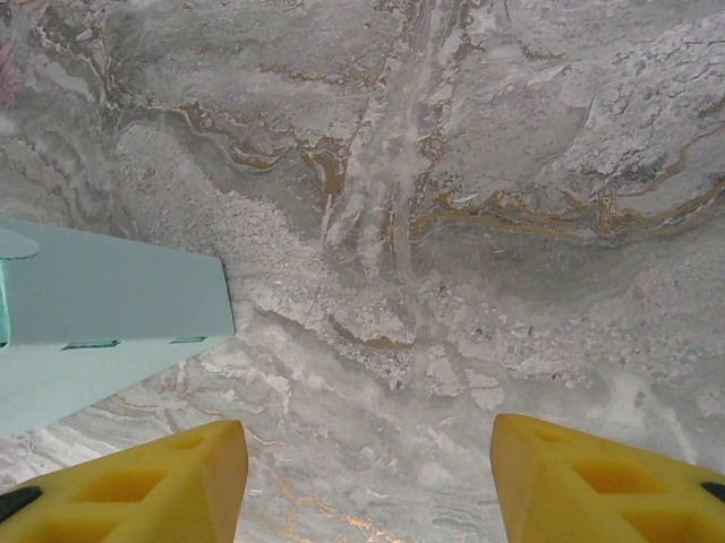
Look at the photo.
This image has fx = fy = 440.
Distance of the point at 176,149 from the lens? I need it in cm.
25.4
Depth-wise, which is further back, the point at 656,242 or the point at 269,324?
point at 269,324
how far is it the point at 656,242 to the point at 335,66
I need it in cm.
16.2
I want to know how far the point at 76,416 is from the camera. I need it in cm.
25.1
Which of the point at 150,194 and the point at 395,85 is at the front, depth-wise?
point at 395,85
Camera-to-point at 335,66 range? I need it in cm.
21.9
Please estimate how far the point at 76,416 lies from the point at 176,149. I need it in cm.
16.4
